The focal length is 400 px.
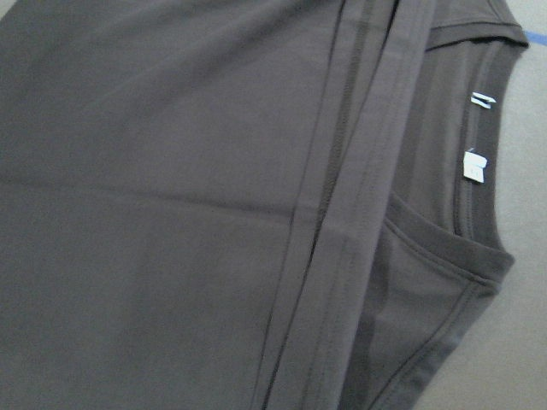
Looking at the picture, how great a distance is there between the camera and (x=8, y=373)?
0.193 m

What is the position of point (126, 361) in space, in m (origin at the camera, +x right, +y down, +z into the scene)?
(-0.073, 0.079, 0.196)

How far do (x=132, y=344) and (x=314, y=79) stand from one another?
20.1 centimetres

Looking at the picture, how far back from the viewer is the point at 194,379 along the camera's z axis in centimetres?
19.3

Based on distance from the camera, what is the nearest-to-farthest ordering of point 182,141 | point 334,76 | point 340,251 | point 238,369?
point 238,369 < point 340,251 < point 182,141 < point 334,76

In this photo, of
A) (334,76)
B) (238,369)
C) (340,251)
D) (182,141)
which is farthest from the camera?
(334,76)

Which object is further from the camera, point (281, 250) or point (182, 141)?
point (182, 141)

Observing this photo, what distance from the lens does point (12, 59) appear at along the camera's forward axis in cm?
28.2

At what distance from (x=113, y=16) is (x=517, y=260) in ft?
1.056

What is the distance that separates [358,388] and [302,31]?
0.241 m

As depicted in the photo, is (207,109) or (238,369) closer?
(238,369)

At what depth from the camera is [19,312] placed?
0.206m

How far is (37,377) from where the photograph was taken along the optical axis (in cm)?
19.3

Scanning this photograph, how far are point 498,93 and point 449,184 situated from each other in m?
0.085

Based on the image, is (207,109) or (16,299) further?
(207,109)

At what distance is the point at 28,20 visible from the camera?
11.72 inches

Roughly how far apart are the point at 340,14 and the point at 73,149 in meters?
0.215

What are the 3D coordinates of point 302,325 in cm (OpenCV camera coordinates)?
(1.5, 6.2, 20.3)

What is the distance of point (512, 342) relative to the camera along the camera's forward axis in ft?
0.660

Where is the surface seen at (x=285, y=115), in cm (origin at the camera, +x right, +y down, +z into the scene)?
(0.7, -5.8, 26.1)

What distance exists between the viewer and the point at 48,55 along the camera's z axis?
283 millimetres

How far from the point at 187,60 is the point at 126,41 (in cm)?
5.1

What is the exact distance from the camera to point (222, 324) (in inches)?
8.03
